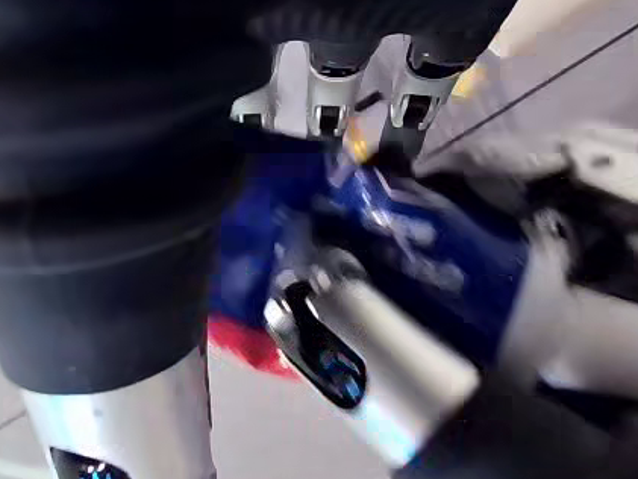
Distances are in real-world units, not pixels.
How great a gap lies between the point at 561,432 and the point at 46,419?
10.0 centimetres

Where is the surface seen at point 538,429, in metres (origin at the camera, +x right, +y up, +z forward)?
(0.045, -0.040, 0.101)

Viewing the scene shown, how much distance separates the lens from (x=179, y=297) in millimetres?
68

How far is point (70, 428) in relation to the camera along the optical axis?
70 mm

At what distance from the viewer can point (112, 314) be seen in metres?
0.062

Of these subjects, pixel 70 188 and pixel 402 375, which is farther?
pixel 402 375

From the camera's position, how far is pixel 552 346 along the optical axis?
0.116 metres

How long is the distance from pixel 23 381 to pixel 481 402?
9.1 centimetres

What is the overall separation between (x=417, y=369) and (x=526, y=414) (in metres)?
0.023

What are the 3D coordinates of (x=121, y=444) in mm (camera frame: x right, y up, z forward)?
(-34, -35, 73)

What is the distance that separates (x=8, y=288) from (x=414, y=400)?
86mm

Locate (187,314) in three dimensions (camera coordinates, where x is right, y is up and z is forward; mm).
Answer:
(-21, -12, 71)

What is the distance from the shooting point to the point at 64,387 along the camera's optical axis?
0.217 feet

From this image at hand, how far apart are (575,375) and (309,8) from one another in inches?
4.04

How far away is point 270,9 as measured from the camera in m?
0.058

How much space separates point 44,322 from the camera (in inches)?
2.33

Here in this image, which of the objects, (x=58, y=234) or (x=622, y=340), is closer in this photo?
(x=58, y=234)

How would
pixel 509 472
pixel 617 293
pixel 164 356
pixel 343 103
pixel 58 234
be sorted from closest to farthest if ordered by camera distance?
1. pixel 58 234
2. pixel 164 356
3. pixel 509 472
4. pixel 617 293
5. pixel 343 103

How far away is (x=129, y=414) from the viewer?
0.236 ft

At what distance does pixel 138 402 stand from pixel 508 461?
0.076m

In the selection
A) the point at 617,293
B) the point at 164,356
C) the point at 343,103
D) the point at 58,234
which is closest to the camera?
the point at 58,234

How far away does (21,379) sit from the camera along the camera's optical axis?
0.218ft

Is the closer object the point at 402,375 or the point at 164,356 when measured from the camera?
the point at 164,356
